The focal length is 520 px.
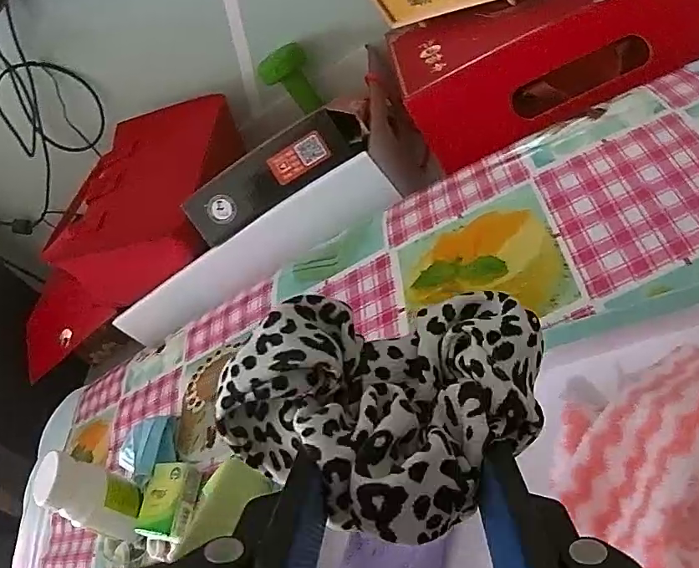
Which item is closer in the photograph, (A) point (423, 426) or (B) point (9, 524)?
(A) point (423, 426)

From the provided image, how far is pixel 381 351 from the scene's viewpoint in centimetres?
13.0

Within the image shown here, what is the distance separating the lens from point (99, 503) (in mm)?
359

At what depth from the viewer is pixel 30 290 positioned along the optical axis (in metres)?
0.871

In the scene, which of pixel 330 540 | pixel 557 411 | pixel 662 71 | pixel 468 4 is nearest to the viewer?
pixel 557 411

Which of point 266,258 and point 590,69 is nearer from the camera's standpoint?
point 590,69

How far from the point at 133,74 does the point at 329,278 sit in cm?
52.9

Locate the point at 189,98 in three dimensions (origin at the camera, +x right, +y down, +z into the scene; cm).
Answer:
(-25.0, -28.8, 73.3)

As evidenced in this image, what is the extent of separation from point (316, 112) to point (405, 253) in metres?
0.175

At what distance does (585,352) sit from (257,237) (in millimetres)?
363

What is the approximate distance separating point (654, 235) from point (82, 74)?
0.803 m

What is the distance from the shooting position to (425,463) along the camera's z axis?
10.0cm

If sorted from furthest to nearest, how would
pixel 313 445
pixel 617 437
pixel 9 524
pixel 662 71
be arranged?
pixel 9 524 → pixel 662 71 → pixel 617 437 → pixel 313 445

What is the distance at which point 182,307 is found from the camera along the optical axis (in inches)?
23.36

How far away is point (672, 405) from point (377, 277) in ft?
0.851

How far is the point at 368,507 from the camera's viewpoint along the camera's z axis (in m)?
0.097

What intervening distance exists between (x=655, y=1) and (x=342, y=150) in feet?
1.118

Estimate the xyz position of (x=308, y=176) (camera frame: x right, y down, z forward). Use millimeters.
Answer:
(-41, -104, 491)

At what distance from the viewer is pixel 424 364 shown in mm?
125

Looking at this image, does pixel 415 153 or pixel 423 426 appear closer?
pixel 423 426

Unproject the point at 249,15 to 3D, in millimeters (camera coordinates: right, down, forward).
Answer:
(-147, -379, 647)

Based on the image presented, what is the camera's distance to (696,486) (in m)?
0.142

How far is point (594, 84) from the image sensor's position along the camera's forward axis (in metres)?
0.419
